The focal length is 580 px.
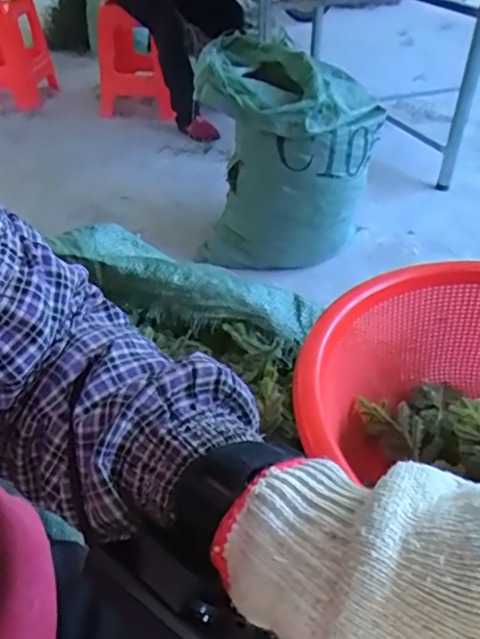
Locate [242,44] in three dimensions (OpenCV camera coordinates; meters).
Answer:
(0.007, -0.710, 1.497)

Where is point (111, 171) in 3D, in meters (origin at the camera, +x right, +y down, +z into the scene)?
(-0.494, -0.566, 2.211)

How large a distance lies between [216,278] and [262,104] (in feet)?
2.324

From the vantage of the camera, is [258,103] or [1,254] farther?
[258,103]

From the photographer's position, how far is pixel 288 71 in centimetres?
135.0

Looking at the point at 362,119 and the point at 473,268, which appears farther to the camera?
the point at 362,119

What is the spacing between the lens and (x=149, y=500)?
25.1 centimetres

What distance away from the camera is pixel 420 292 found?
2.122 feet

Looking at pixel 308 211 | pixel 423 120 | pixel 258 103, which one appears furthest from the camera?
pixel 423 120

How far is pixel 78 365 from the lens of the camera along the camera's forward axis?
11.74 inches

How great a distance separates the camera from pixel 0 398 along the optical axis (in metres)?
0.289

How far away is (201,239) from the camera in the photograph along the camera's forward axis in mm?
1784

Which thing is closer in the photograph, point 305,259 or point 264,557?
point 264,557

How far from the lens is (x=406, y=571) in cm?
18.2

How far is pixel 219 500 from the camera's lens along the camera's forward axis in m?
0.232

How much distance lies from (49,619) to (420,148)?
1.860 meters

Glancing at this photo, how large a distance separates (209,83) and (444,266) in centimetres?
89.9

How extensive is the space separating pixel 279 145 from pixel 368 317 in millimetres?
831

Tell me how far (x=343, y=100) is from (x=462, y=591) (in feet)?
4.285

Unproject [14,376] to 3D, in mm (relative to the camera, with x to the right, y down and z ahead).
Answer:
(-110, 28, 282)

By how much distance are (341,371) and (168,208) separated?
1449 millimetres

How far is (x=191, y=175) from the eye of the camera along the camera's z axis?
207.1cm

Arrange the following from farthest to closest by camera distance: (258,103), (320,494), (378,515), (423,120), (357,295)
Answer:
1. (423,120)
2. (258,103)
3. (357,295)
4. (320,494)
5. (378,515)
